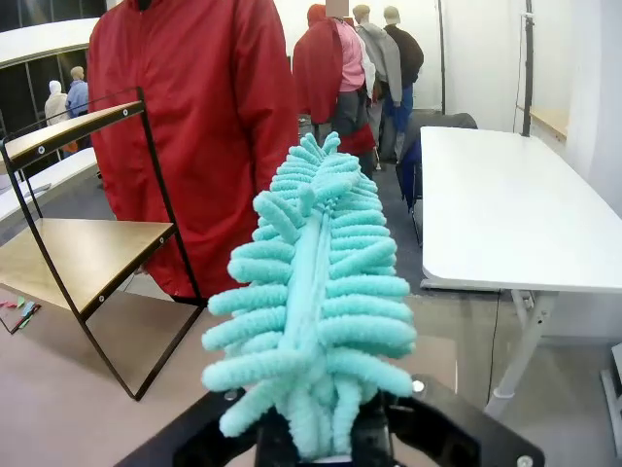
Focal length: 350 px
The surface at 362,139 or the surface at 154,97: which one is farther away from the camera?
surface at 362,139
Length of the straight line joining the surface at 138,23 and the surface at 154,97 (mm)? Roughly is fine.
165
For the log: distance between the surface at 502,17 and the surface at 362,139 (mm)? Roughly is fine.
2275
Is the surface at 502,17 at less than 1300 mm from the camera? Answer yes or no.
no
The surface at 562,368 and the surface at 294,297: which is further from the camera?
surface at 562,368
